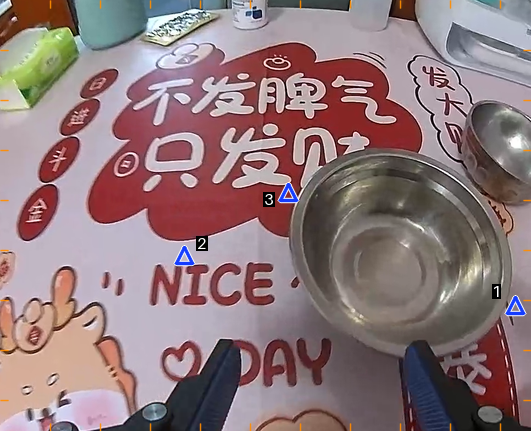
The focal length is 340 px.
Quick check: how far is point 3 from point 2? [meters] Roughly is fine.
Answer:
~0.10 metres
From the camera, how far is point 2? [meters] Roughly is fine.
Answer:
~0.25 metres
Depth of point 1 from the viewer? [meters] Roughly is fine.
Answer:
~0.22 metres
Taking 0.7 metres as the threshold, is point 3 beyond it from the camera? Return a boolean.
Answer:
False
